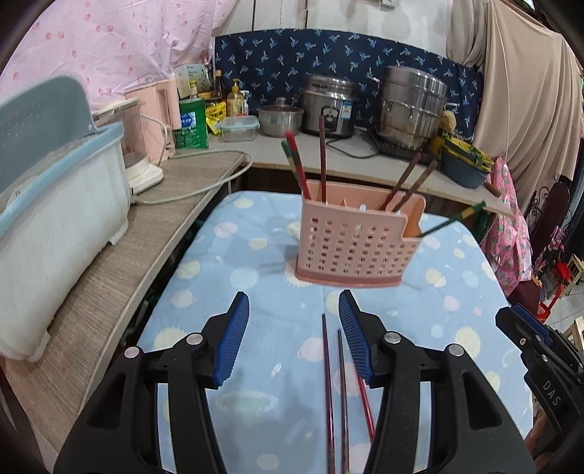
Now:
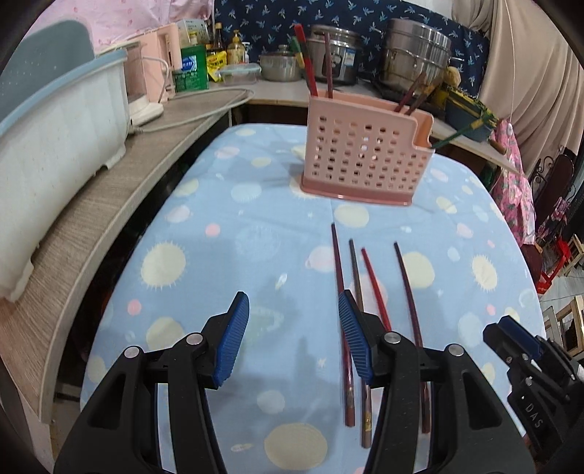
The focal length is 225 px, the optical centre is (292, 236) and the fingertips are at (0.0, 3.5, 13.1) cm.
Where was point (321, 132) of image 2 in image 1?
[313, 232]
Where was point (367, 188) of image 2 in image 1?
[357, 276]
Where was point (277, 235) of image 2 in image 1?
[273, 326]
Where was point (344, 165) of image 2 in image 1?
[335, 259]
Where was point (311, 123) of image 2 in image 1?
[304, 221]
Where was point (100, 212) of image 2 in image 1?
[111, 297]
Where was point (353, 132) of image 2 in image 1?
[344, 231]
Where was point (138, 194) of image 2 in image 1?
[145, 283]
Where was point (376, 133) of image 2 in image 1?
[366, 232]
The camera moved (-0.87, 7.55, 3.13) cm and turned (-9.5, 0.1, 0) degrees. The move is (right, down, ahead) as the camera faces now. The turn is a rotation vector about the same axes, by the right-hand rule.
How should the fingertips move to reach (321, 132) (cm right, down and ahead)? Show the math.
Match in image 1: (313, 232)
Lens distortion: too large to triangulate
Estimated depth ~ 26.0 cm
Right of the camera ~ 3.5 cm
Down from the camera ~ -13.1 cm
Offset = (right, down, depth) - fingertips = (3.5, -13.1, 26.0) - (0.0, 3.5, 13.1) = (3.5, -16.6, 12.9) cm
If I closed now, would that point be between the fingertips? no
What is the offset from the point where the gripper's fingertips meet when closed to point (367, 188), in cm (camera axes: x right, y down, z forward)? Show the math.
Match in image 1: (357, 276)
Lens distortion: too large to triangulate
Estimated depth ~ 31.1 cm
Right of the camera ~ 10.9 cm
Down from the camera ~ -7.1 cm
Offset = (right, down, depth) - fingertips = (10.9, -7.1, 31.1) - (0.0, 3.5, 13.1) = (10.9, -10.6, 18.0) cm
If I closed now, would that point be between the fingertips? no
